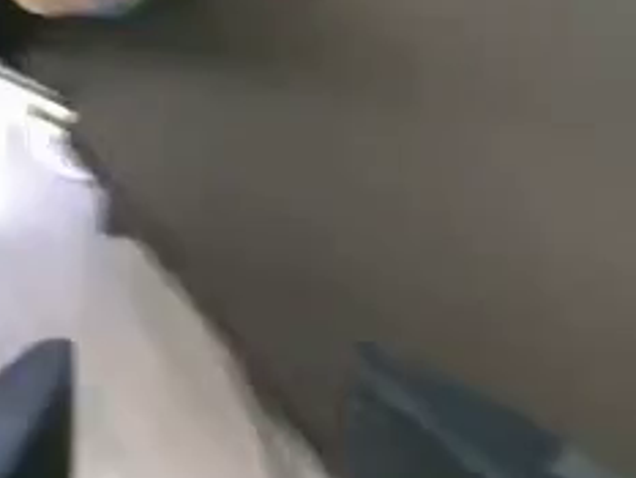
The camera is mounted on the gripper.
The camera depth at pixel (536, 258) is 30.4 cm.
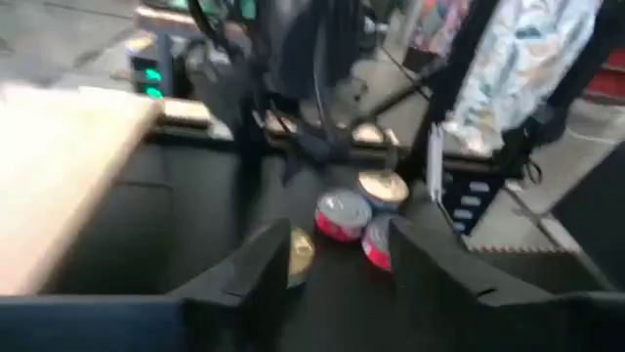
The camera depth at pixel (127, 323) is 3.3 cm.
